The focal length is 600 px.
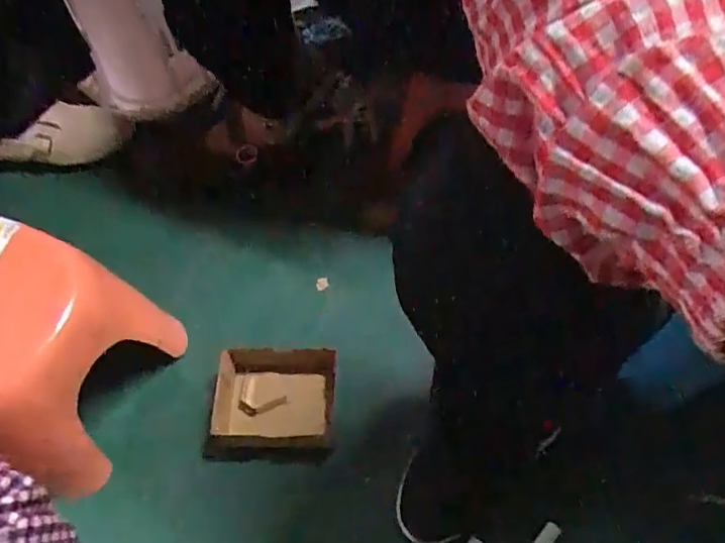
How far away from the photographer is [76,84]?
3.324 ft

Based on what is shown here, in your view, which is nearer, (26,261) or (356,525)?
(26,261)

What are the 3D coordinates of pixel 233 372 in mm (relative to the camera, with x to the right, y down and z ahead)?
(-155, 122, 720)

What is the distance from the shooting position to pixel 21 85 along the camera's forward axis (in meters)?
0.878

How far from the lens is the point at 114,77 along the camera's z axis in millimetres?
916

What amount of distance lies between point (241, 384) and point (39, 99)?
0.542 metres

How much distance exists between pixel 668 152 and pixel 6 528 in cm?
25.8

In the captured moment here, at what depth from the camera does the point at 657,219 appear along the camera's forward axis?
18.9 centimetres

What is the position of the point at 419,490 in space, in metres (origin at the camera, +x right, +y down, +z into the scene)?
(0.064, 0.245, 0.668)

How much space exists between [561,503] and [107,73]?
864 mm

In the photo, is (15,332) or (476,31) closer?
(476,31)

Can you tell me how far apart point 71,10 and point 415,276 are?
2.176 ft

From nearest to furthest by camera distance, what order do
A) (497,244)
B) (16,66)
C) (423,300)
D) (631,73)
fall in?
(631,73) → (497,244) → (423,300) → (16,66)

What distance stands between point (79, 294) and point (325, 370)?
0.279 m

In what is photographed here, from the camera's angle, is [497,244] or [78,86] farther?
[78,86]

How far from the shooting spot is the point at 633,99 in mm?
189

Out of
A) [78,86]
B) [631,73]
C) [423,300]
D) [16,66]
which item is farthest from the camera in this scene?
[78,86]

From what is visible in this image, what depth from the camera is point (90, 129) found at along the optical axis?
93.9cm

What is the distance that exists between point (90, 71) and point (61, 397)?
1.893 feet

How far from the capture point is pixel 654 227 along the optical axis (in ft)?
0.627

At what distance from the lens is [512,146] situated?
0.772 ft

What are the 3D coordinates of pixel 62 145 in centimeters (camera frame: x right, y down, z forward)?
(-46.2, -19.3, 91.9)

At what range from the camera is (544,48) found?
0.690 ft
